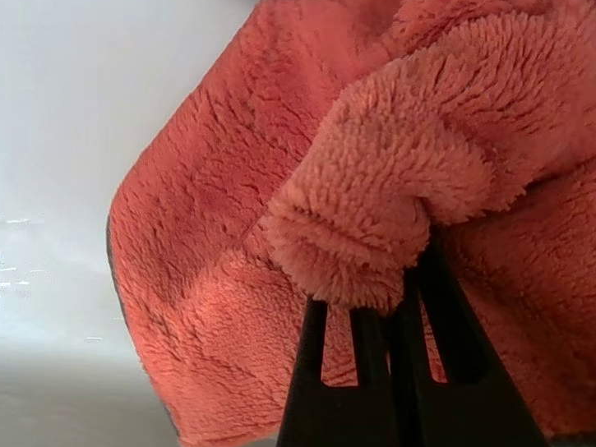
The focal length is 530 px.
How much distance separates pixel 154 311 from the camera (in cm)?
14.7

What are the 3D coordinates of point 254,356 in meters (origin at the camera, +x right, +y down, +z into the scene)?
(-0.011, 0.034, 0.137)

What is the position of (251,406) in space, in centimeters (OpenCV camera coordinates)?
(-1.2, 4.8, 13.8)

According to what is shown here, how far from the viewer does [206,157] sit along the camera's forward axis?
14.5 centimetres

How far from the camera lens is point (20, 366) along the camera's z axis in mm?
203

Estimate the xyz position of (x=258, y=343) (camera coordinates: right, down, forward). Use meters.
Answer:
(-0.010, 0.031, 0.135)

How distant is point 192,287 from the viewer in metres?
0.144

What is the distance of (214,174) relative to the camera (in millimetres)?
144

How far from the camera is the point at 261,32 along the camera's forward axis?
136mm

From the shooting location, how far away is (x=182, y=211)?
0.482 ft

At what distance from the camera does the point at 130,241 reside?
0.148 meters

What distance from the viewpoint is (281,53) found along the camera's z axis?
0.443 feet
